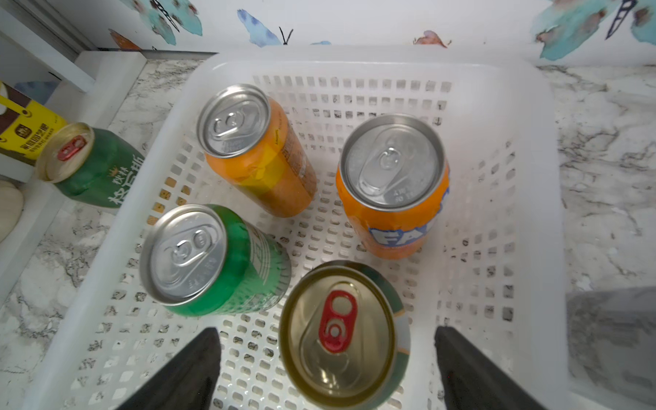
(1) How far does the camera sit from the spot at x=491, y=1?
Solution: 24.4 cm
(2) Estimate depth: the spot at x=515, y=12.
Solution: 24.6 cm
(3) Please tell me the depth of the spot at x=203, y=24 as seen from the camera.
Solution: 36.4 cm
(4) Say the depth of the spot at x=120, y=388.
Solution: 17.2 cm
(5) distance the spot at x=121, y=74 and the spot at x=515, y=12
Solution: 53.6 cm
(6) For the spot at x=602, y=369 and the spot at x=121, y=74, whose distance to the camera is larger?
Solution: the spot at x=121, y=74
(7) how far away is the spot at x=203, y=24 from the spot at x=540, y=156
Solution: 44.3 cm
